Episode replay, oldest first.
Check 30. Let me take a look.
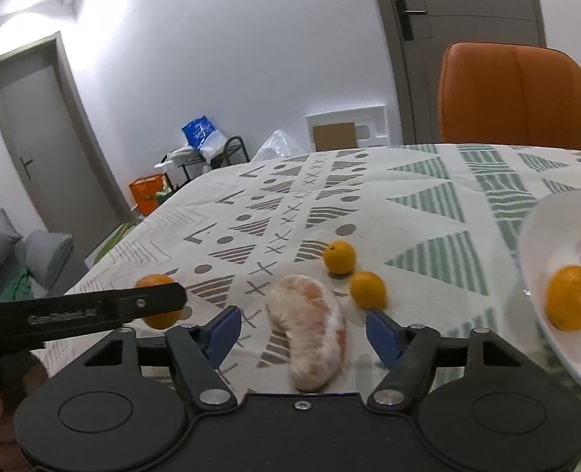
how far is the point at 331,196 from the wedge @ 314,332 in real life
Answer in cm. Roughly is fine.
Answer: around 17 cm
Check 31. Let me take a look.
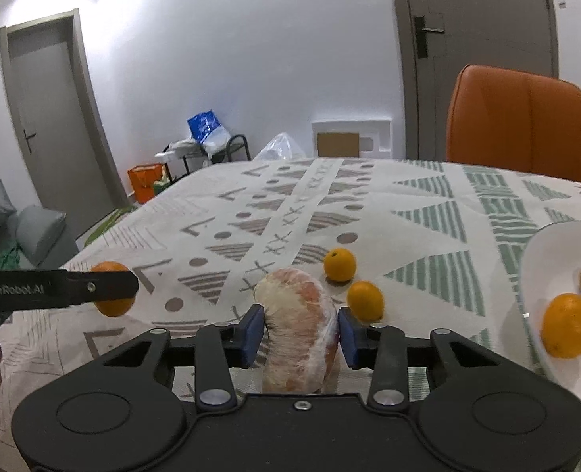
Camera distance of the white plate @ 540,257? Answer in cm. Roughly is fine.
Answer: around 15 cm
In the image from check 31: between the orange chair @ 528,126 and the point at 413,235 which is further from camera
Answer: the orange chair @ 528,126
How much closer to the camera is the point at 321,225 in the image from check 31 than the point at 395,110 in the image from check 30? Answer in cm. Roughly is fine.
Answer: 115 cm
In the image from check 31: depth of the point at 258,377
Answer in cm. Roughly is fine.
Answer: around 16 cm
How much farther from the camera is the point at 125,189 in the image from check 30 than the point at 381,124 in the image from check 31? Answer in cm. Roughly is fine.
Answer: 101 cm
